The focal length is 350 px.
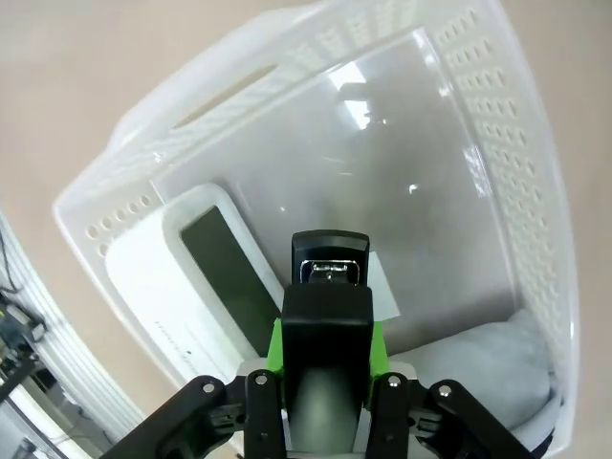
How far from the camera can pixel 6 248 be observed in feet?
1.57

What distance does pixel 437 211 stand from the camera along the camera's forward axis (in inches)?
7.57

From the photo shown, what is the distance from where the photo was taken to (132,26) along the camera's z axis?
0.18m

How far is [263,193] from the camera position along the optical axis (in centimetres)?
20.8

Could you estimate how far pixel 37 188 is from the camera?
24.5cm

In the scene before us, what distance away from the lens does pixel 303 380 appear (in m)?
0.10

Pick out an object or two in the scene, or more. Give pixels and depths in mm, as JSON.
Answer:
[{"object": "black stapler", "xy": [329, 316], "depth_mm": 100}, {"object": "basket floor", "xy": [401, 163], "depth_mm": 185}, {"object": "box", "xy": [181, 276], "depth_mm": 150}]

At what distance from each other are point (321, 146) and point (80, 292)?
26.4 centimetres

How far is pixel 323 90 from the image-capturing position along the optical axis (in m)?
0.18

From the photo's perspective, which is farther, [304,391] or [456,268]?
[456,268]

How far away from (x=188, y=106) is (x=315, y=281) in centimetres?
9.0

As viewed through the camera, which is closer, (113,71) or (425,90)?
(425,90)

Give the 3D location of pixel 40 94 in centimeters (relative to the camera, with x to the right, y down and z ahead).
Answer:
(-21.9, -11.7, 20.8)

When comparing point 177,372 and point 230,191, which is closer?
point 177,372

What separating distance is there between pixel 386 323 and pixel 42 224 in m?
0.31

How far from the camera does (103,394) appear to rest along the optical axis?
0.60m

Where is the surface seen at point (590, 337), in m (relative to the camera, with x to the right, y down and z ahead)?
(0.230, 0.081, 0.203)

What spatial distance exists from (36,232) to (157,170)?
0.587ft
